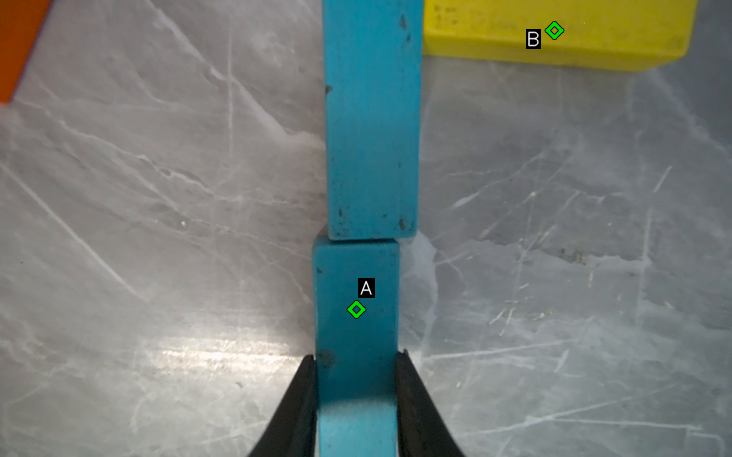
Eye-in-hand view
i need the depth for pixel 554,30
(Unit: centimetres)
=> It's about 8.0 cm away.
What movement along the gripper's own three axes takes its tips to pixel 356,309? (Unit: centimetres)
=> Should be 0.1 cm left, 2.5 cm up and 0.2 cm forward.
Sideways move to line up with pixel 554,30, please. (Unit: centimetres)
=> It comes to 6.0 cm right.
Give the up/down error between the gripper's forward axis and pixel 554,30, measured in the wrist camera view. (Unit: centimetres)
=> Looks like 10.2 cm up.
